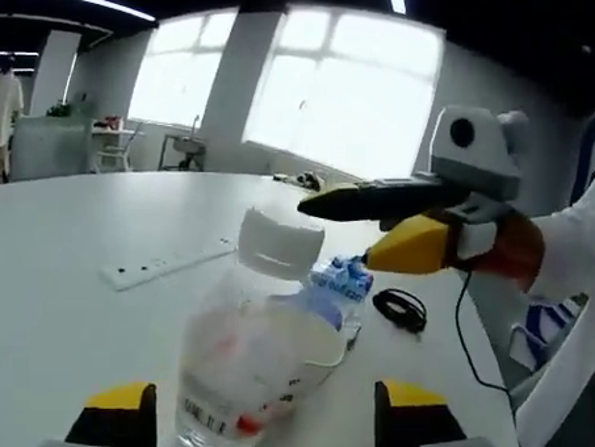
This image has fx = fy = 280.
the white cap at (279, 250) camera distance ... 9.8 cm.
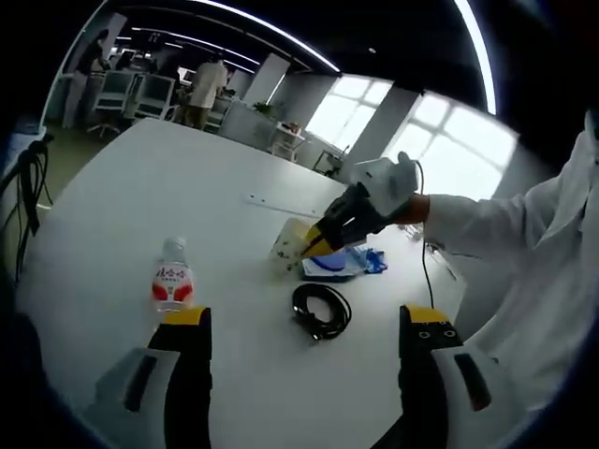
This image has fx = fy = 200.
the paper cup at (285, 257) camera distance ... 30.6 cm.
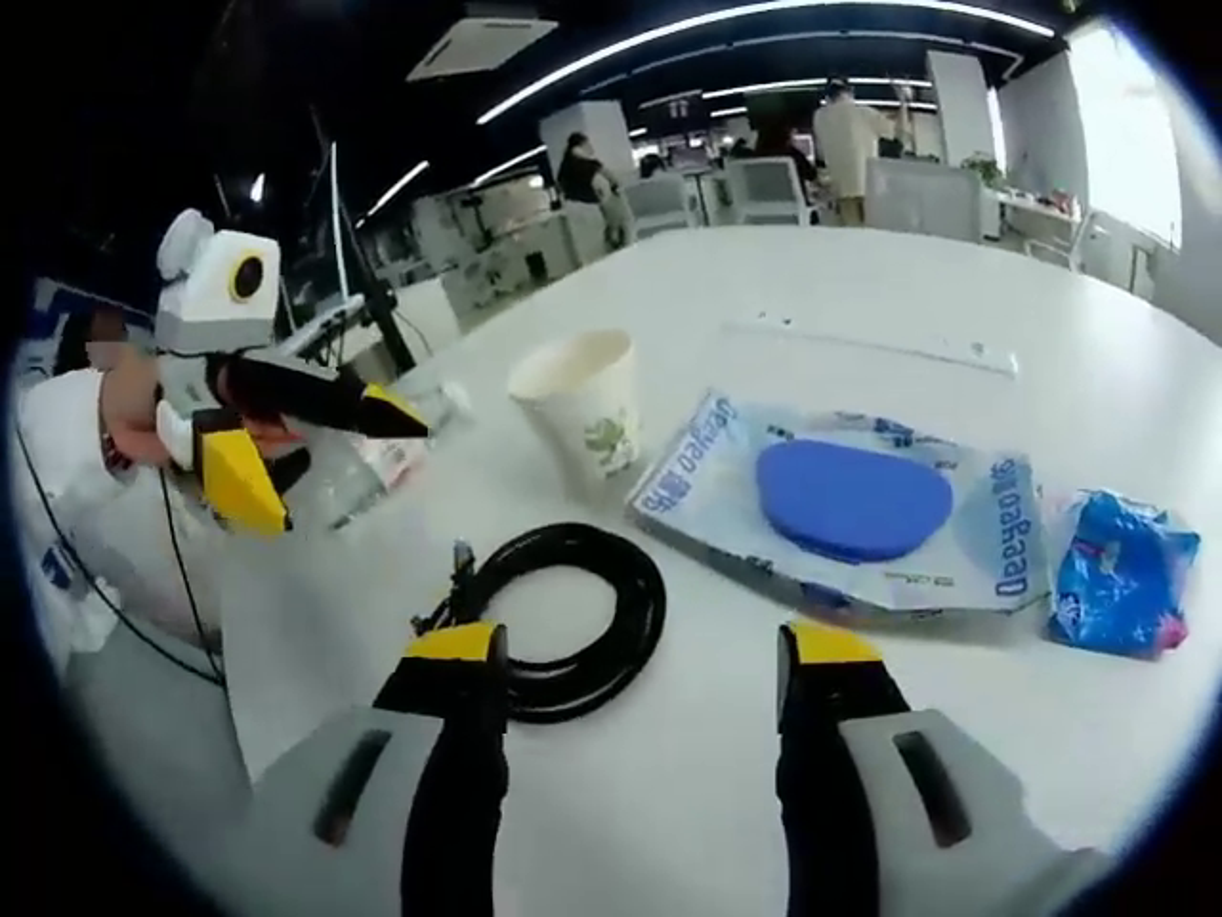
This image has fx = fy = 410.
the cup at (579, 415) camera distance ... 19.8 cm.
